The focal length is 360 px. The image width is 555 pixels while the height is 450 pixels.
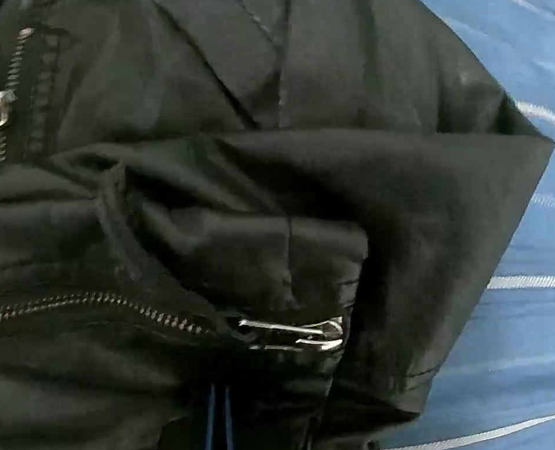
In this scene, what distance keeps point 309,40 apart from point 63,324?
4.75 inches

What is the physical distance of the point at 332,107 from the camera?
0.375ft

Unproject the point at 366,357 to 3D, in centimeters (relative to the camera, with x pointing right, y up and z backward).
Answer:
(2.9, -4.0, -10.6)

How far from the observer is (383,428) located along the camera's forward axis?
104 mm

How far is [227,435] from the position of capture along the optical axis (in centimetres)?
7.5

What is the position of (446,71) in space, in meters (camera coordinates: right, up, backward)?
(0.067, 0.062, -0.121)

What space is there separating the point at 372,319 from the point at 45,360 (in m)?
0.10

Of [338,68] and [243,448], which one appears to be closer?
[243,448]

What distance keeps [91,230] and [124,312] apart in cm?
2.4

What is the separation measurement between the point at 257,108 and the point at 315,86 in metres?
0.02

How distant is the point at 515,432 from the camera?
0.474 ft

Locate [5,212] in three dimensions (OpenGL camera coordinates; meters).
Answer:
(-0.077, 0.008, -0.084)

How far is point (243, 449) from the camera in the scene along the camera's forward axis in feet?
0.24

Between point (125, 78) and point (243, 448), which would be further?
point (125, 78)

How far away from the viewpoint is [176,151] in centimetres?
9.4

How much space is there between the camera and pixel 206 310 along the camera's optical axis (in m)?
0.09

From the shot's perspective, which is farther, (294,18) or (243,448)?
(294,18)

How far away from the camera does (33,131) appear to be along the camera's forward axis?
0.11 meters

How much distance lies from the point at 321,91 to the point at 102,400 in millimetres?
123

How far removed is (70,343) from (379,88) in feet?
0.43

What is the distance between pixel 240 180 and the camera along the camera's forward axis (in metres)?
0.10
